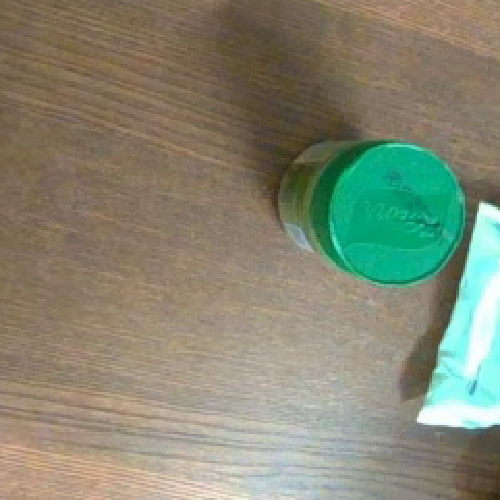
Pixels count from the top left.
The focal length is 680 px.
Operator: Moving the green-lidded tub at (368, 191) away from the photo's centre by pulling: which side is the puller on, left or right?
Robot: right
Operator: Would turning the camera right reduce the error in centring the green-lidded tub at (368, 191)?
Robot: yes
